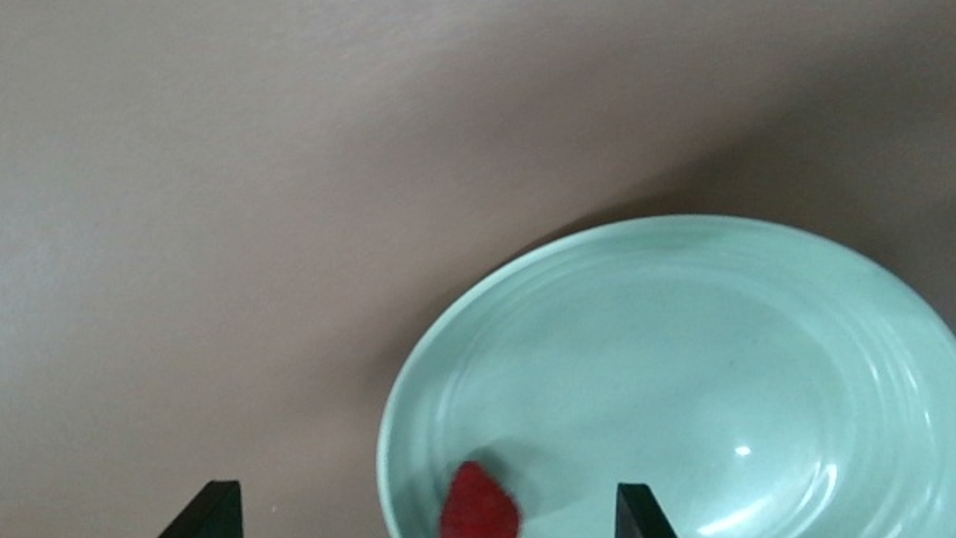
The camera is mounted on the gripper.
For pointing straight at the plate @ <795, 365>, is the needed shift up or down in the camera frame? Reply in plain English.
The gripper, to aim squarely at the plate @ <795, 365>, must move in the image up.
Is the plate @ <795, 365> left or right of the gripper, and by how much, in centimeters? Reply in plain English.
The lateral move that lines the hand up with the plate @ <795, 365> is 11.9 cm to the right.
If we only count the gripper's forward direction, how far is the plate @ <795, 365> from the fingertips, in centimeters? Reply in plain English.
For the fingertips to be even with the plate @ <795, 365>, the arm must advance 4.9 cm.
